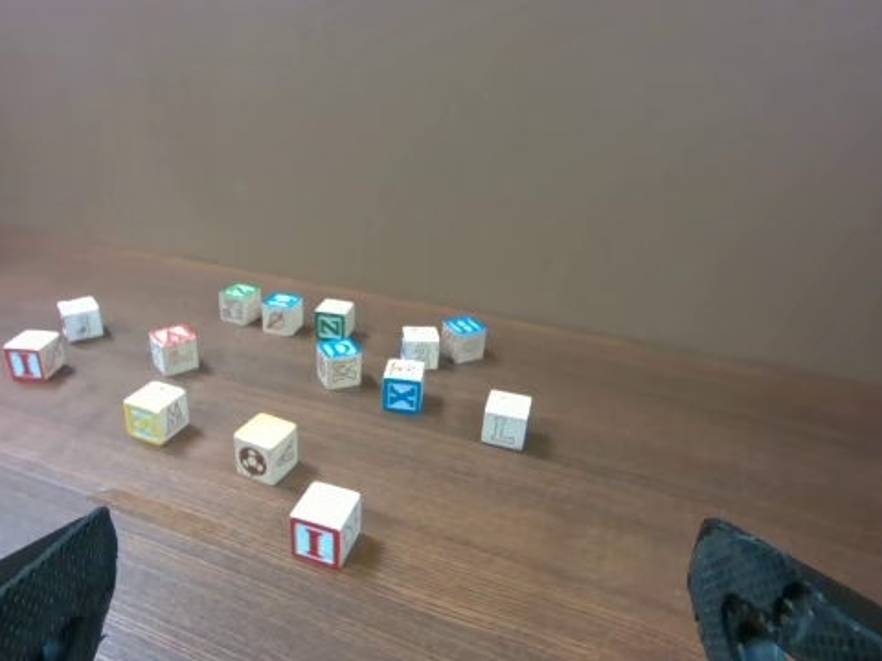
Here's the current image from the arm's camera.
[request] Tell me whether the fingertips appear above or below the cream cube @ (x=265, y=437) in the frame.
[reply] below
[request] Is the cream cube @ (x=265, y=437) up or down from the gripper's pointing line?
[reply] down
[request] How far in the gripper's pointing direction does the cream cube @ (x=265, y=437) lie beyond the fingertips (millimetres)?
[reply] 241
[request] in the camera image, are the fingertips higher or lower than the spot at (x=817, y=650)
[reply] higher
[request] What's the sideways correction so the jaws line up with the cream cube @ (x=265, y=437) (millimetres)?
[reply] left: 89
